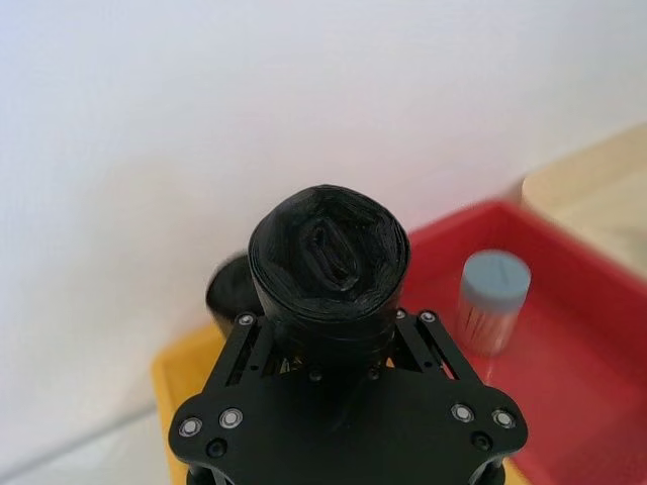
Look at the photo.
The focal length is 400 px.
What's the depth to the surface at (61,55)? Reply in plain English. The depth of the surface at (61,55) is 18.7cm.
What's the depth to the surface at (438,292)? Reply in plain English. The depth of the surface at (438,292) is 41.4cm.
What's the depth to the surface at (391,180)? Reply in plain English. The depth of the surface at (391,180) is 33.3cm.
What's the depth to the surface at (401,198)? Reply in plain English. The depth of the surface at (401,198) is 35.0cm.
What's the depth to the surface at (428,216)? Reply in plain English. The depth of the surface at (428,216) is 38.2cm.
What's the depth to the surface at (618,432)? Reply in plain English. The depth of the surface at (618,432) is 29.9cm.
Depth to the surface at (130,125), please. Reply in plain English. The surface at (130,125) appears at a camera distance of 21.4cm.
